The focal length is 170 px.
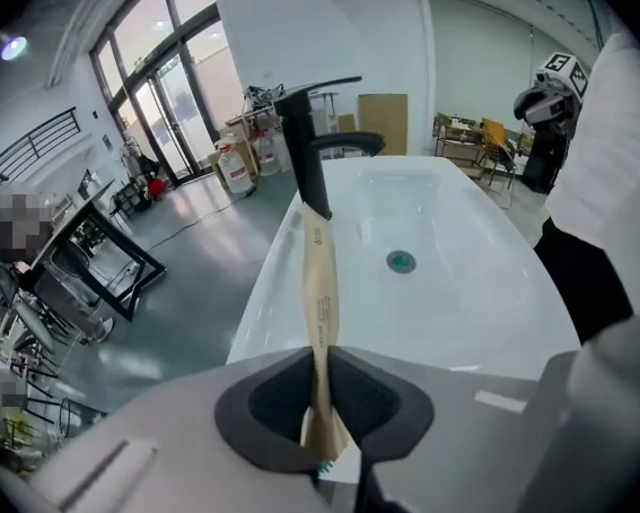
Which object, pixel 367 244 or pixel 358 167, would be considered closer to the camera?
pixel 367 244

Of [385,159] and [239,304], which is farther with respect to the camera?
[239,304]

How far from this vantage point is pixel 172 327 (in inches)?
29.57

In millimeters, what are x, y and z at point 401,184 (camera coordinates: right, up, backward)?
(197, 177, -377)

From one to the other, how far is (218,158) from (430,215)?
2154 millimetres

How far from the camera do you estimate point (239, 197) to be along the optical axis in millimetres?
1719

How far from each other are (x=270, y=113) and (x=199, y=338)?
241.1 centimetres

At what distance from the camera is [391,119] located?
1785 millimetres

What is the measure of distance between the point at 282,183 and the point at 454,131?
113.27 inches

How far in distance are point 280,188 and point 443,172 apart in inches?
62.40

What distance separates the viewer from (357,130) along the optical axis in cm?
195.7

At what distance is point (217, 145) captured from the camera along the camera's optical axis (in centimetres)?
182.8

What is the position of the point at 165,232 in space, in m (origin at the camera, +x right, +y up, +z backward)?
(-1.781, 0.301, -1.565)

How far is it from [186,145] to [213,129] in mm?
793

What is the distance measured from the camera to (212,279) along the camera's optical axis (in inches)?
37.81

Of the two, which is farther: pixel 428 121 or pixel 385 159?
pixel 428 121

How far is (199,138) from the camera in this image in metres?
2.515

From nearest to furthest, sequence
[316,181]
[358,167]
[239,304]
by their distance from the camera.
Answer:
[316,181] < [358,167] < [239,304]

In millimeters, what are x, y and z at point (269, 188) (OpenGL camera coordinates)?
(-543, 737, -1731)

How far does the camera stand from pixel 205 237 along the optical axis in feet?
4.223

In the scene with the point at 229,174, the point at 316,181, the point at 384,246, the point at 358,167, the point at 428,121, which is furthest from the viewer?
the point at 428,121

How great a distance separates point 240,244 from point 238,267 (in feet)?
0.714

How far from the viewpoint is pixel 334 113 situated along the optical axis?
5.513 ft
